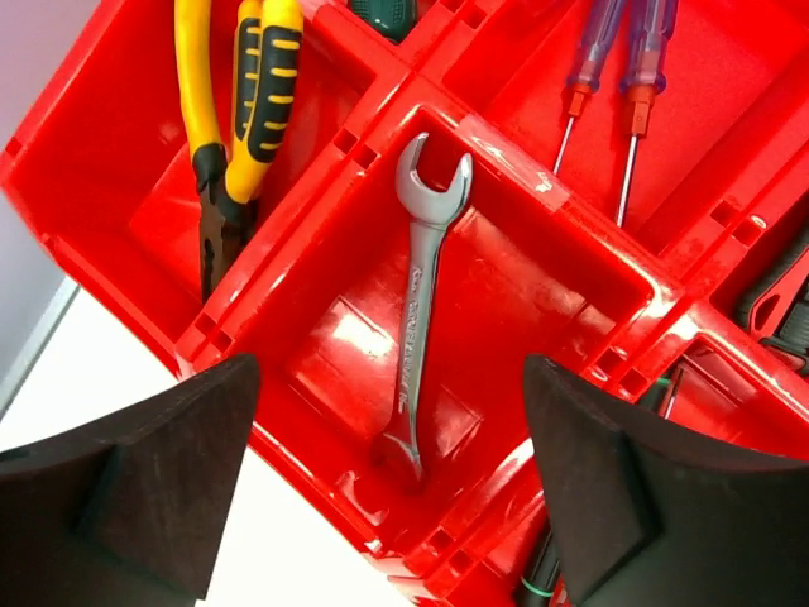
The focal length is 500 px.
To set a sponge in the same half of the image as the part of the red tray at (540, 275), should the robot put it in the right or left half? Right.
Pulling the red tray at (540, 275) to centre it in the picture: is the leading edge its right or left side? Left.
